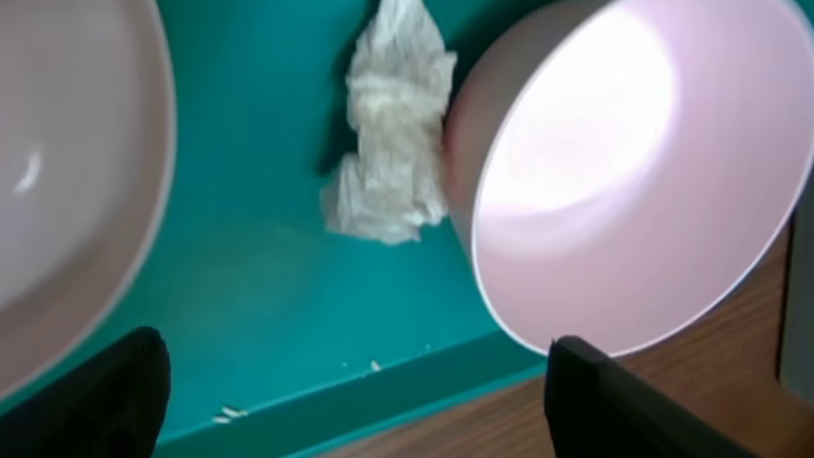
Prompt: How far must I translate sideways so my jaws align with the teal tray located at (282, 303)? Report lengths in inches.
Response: Left by 1.0in

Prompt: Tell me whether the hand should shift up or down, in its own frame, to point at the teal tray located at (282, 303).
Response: Down

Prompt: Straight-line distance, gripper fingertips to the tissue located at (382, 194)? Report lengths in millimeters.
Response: 72mm

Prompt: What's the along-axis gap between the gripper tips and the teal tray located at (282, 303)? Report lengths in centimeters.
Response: 8.3cm

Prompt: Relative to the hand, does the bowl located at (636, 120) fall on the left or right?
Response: Right

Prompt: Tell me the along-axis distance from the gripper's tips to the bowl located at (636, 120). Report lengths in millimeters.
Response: 116mm

